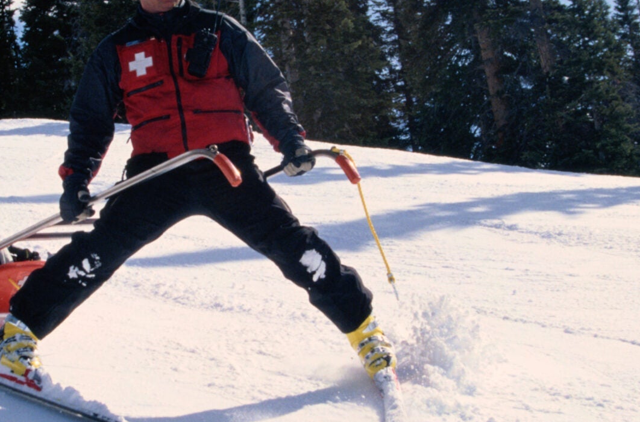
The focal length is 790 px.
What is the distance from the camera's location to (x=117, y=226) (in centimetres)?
302

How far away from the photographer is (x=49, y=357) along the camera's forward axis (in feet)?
11.1

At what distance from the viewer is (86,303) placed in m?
4.38

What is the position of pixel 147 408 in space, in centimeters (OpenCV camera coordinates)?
(-64, 73, 287)

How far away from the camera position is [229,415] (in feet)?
9.26

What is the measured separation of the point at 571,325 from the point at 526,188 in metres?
4.39

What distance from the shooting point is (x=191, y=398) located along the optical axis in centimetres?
298

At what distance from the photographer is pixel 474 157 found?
30.0 metres

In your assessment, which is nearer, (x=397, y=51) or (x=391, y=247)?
(x=391, y=247)

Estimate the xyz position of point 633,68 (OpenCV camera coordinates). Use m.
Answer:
(12.97, -6.00, 35.35)

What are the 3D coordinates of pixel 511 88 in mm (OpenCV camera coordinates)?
(6155, -4028, 27073)

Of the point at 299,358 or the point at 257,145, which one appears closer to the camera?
the point at 299,358

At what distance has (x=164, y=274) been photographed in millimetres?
4908

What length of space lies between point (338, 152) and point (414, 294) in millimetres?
1796

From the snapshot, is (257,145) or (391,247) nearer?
(391,247)

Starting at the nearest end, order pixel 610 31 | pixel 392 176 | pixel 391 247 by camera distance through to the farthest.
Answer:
pixel 391 247
pixel 392 176
pixel 610 31

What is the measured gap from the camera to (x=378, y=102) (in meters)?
28.2

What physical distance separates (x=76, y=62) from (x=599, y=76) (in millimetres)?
19680

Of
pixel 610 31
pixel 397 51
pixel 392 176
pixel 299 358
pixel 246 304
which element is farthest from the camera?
pixel 397 51

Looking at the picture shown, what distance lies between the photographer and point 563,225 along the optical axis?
6.48 metres

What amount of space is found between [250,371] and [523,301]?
192 centimetres

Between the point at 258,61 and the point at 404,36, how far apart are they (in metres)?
36.7

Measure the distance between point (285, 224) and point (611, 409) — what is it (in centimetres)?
131
